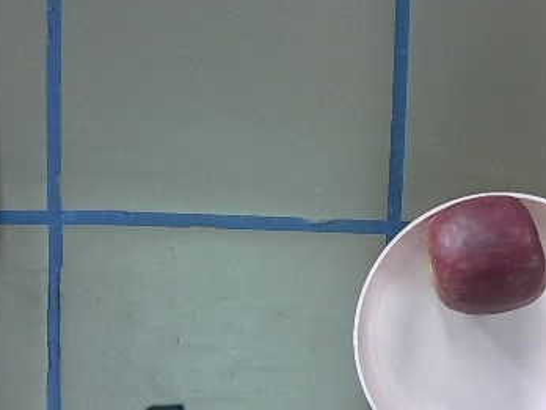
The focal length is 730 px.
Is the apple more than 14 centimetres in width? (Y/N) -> N.
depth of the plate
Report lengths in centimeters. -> I'd estimate 52.3 centimetres.
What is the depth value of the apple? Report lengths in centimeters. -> 44.6 centimetres, roughly.
